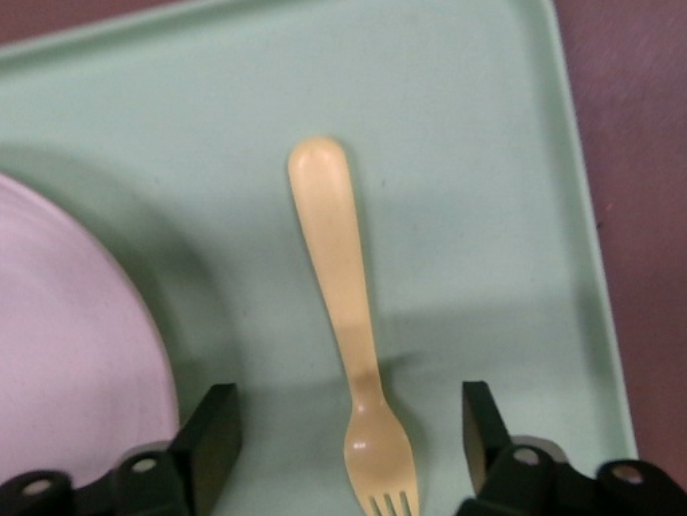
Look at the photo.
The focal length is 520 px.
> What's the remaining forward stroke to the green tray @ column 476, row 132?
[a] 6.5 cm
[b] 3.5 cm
[b] 3.5 cm
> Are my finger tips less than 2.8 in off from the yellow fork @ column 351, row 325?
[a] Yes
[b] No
[a] Yes
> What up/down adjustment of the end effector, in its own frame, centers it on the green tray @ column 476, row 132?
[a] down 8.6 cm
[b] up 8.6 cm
[b] up 8.6 cm
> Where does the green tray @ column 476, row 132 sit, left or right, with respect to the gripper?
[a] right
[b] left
[a] right
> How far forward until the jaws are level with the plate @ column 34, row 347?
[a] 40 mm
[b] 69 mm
[a] 40 mm
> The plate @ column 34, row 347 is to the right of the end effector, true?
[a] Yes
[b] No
[b] No
